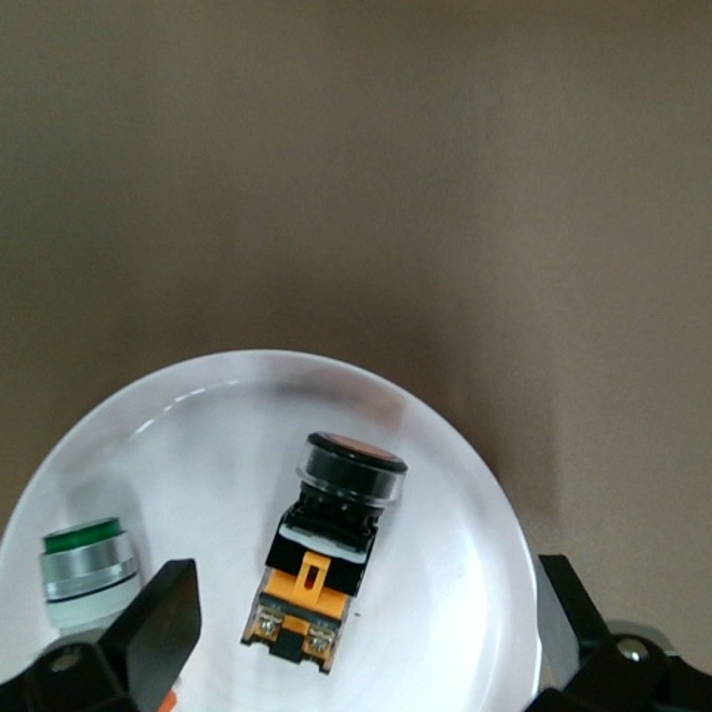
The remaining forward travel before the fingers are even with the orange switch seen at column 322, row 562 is 0.7 cm.
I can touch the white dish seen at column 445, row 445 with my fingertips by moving 2.5 cm to the right, 2.6 cm up and 3.4 cm forward.
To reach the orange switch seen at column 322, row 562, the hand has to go left.
